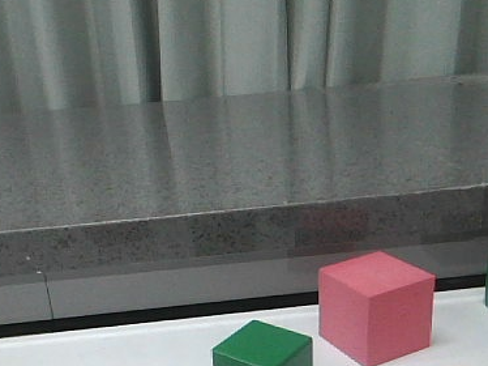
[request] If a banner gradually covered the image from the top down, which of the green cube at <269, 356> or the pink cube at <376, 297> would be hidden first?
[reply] The pink cube.
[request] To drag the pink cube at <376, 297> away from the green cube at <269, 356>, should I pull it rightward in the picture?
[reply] Yes.
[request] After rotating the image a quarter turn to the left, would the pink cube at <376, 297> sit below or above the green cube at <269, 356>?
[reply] Above.
